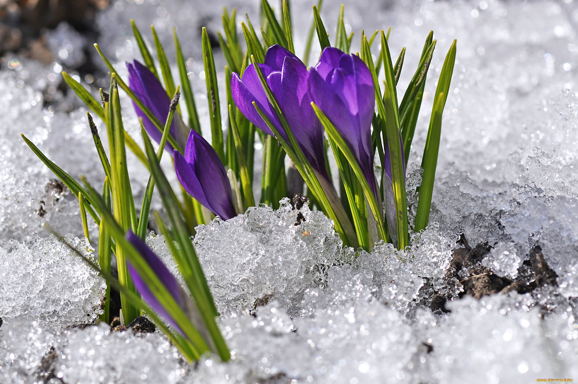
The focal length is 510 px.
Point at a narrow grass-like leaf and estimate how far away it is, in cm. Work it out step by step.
Pixel: (121, 195)
Edge pixels: (112, 74), (128, 322)
Span in pixels = √((128 − 112)² + (322 − 74)²) = 249 px
Actual span ≈ 7.6 cm
Distance = focal length × actual span / span in pixels = 510 × 7.6 / 249 = 15.6 cm
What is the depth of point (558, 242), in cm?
16.3
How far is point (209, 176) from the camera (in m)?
0.174
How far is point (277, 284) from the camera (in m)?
0.176
